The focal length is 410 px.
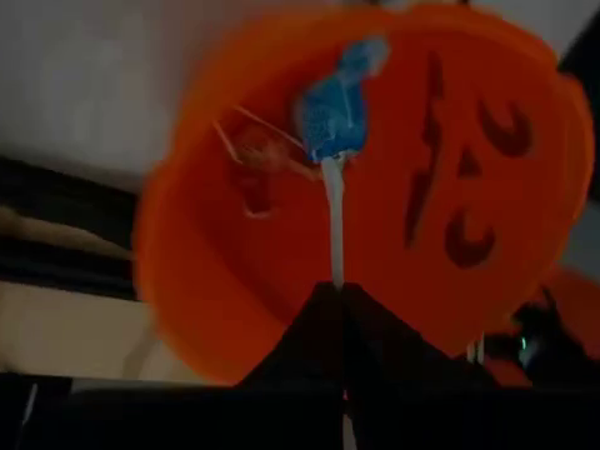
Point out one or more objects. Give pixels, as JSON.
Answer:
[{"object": "blue-wrapped lollipop", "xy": [334, 113]}]

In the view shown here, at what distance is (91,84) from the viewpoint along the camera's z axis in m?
0.215

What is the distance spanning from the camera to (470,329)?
0.720ft

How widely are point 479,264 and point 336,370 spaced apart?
0.601 feet

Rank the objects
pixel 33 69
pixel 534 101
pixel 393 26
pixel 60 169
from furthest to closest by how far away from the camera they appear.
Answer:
pixel 60 169, pixel 33 69, pixel 534 101, pixel 393 26

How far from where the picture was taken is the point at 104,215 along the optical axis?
0.785 feet

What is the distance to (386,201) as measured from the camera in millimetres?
269

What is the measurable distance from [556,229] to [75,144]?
25.3 centimetres

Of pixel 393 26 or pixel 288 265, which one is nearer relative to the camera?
pixel 393 26

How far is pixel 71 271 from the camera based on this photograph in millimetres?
263

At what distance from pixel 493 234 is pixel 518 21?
0.154 meters

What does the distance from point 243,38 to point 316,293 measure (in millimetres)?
179

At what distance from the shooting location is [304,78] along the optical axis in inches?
9.13

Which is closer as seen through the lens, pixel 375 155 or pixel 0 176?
pixel 0 176

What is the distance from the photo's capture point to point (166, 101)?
0.232m

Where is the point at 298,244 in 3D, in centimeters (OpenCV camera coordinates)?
(-0.1, 1.4, 28.8)

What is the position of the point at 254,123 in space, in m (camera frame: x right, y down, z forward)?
(-0.028, -0.062, 0.246)

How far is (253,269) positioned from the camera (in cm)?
26.3
